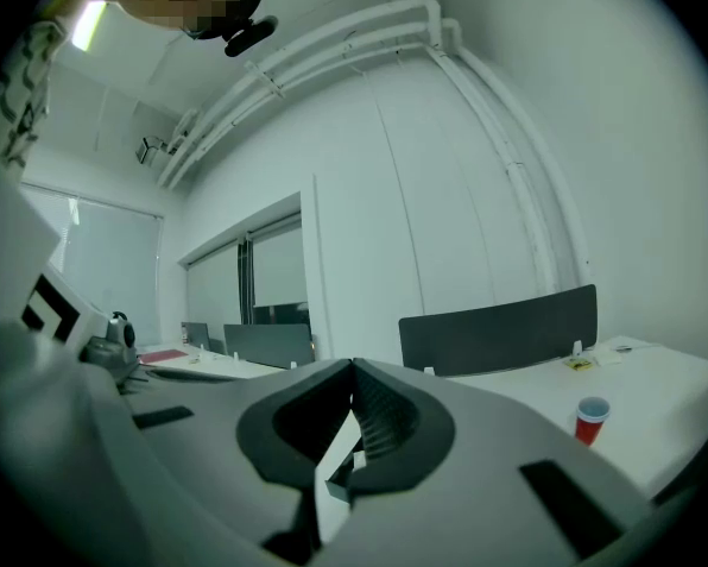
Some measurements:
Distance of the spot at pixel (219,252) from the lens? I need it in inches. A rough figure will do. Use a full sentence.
From where the picture was taken, the spot at pixel (219,252) is about 62 in away.
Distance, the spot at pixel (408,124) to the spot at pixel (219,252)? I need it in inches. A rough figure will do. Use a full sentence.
Going straight from the spot at pixel (408,124) to the spot at pixel (219,252) covers 77 in.
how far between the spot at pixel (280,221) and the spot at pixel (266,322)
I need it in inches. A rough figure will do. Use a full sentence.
The straight-line distance between the spot at pixel (280,221) and the spot at pixel (266,322) is 31 in.
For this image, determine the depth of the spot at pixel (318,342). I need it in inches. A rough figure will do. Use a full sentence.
The spot at pixel (318,342) appears at a camera distance of 35 in.
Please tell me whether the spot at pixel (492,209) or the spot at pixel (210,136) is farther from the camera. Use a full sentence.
In this photo, of the spot at pixel (492,209) and the spot at pixel (210,136), the more distant one is the spot at pixel (210,136).
